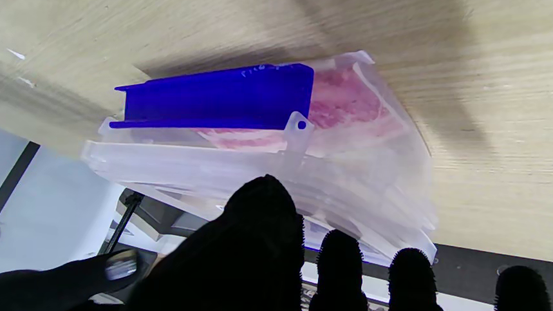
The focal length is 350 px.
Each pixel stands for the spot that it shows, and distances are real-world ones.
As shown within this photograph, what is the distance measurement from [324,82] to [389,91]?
33 millimetres

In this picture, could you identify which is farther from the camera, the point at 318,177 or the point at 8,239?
the point at 8,239

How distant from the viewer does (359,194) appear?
0.460ft

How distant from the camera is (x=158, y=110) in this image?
211 millimetres

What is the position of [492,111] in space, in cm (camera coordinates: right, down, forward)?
(10.5, -2.1, 16.3)

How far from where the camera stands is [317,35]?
0.516 feet

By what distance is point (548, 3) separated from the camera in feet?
0.340

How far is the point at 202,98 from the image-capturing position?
0.187m

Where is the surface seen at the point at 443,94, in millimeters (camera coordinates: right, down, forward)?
(80, -29, 164)

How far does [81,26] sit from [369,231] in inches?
8.03

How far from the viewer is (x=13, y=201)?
1.049 metres

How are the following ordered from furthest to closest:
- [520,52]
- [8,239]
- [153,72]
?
[8,239], [153,72], [520,52]

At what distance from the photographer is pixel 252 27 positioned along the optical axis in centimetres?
16.9

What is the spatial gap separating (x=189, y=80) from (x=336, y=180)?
104 mm

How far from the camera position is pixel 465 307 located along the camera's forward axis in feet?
1.385

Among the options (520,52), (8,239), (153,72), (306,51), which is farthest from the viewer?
(8,239)

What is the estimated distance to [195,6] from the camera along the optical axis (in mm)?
168

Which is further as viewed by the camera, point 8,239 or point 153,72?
point 8,239

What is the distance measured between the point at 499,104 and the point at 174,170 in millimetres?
160

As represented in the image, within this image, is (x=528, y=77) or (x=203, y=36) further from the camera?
(x=203, y=36)

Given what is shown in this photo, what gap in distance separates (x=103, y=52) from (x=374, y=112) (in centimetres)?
18.1

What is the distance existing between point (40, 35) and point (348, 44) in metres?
0.217

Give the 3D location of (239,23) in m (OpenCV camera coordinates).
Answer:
(-0.016, -0.060, 0.169)
